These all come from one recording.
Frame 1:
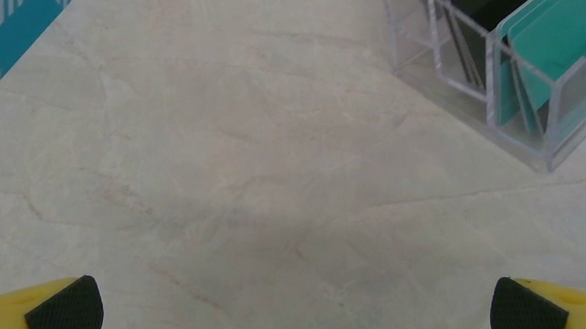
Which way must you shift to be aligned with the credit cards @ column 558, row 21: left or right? Right
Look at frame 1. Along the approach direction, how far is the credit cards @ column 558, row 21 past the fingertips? ~117 millimetres
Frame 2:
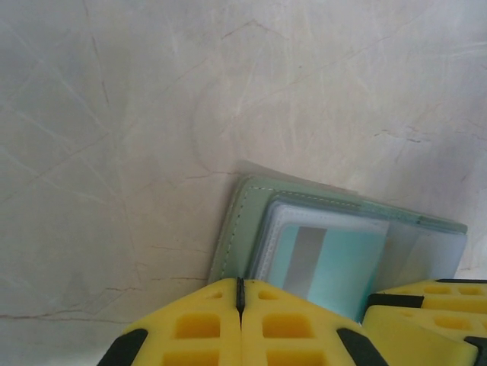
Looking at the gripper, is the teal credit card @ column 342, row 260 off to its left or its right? Right
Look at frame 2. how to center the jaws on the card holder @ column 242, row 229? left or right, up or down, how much 0 millimetres right, 19 millimetres up
